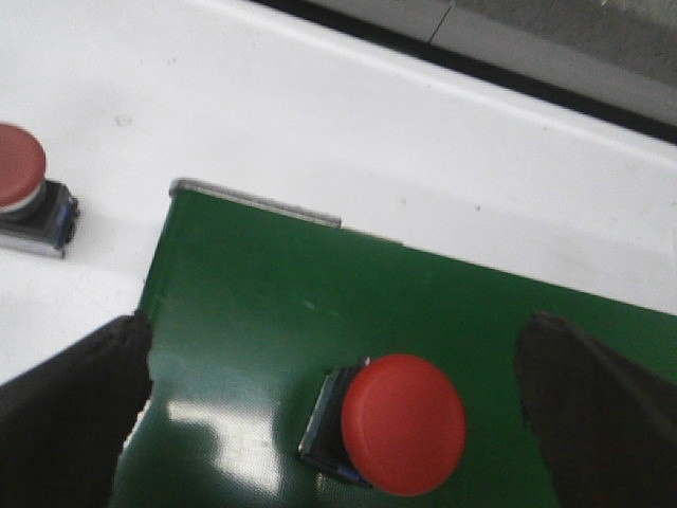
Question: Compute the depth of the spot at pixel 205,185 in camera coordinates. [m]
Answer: 0.24

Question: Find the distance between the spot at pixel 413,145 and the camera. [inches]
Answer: 14

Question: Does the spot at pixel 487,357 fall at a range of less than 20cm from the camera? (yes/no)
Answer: no

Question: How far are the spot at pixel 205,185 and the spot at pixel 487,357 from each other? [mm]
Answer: 153

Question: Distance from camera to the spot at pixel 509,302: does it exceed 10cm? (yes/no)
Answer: yes

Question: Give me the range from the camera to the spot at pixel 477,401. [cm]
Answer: 24

